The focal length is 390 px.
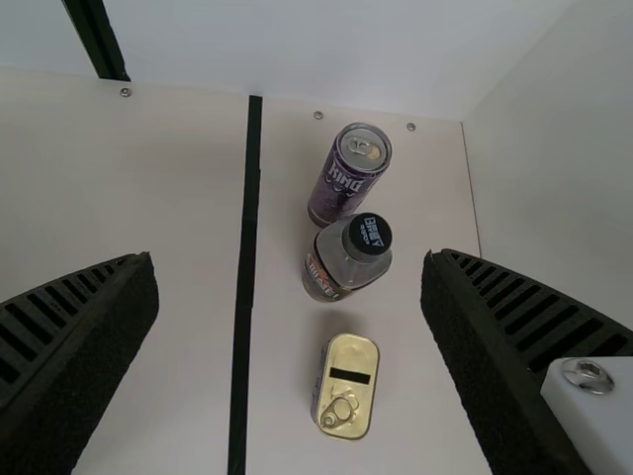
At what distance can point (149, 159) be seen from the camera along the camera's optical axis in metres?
0.480

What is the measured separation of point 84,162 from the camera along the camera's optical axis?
463 millimetres

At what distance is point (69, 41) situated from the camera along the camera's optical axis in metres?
0.451

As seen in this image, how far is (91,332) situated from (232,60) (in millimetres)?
473

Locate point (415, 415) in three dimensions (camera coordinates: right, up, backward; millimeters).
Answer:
(113, -204, -443)

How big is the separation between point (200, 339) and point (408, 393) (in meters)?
0.246

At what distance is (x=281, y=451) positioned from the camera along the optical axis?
1.324 feet

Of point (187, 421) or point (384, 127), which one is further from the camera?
point (384, 127)

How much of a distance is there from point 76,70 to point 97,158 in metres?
0.128

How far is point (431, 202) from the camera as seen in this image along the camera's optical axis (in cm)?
54.2

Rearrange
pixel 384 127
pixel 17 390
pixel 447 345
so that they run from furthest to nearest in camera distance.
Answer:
pixel 384 127, pixel 447 345, pixel 17 390

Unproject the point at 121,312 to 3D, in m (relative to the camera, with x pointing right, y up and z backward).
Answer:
(-0.045, -0.017, -0.089)

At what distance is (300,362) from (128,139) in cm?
34.5

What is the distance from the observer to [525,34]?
17.46 inches

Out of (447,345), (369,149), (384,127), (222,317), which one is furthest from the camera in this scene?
(384,127)

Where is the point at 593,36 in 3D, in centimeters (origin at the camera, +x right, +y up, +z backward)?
(27.2, 19.7, -37.8)

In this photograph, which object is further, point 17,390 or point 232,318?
point 232,318

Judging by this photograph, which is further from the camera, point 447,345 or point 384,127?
point 384,127

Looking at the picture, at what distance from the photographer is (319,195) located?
44.1 cm

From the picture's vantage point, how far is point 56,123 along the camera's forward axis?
47.3 cm

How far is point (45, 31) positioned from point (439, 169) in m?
0.521

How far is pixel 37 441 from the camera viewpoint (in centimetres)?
6.0

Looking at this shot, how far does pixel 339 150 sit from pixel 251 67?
0.214 metres
